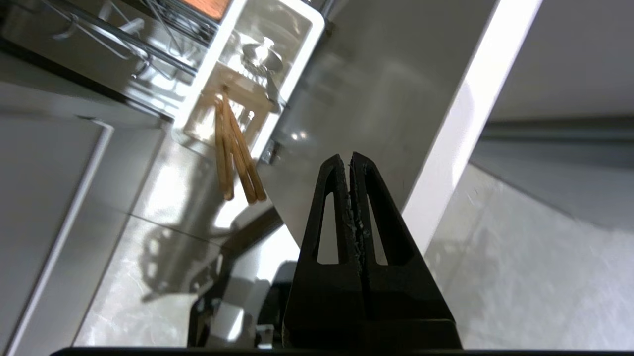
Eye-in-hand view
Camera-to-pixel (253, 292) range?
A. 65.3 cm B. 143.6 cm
A.
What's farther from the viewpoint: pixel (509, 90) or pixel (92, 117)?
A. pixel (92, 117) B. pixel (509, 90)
B.
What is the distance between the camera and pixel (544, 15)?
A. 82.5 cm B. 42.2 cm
B.
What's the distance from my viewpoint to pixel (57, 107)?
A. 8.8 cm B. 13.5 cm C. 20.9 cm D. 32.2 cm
D.
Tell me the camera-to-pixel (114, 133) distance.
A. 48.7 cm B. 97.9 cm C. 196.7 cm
A.
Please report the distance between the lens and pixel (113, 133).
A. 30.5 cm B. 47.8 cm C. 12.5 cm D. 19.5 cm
B.
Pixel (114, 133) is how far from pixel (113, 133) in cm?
1.0 cm
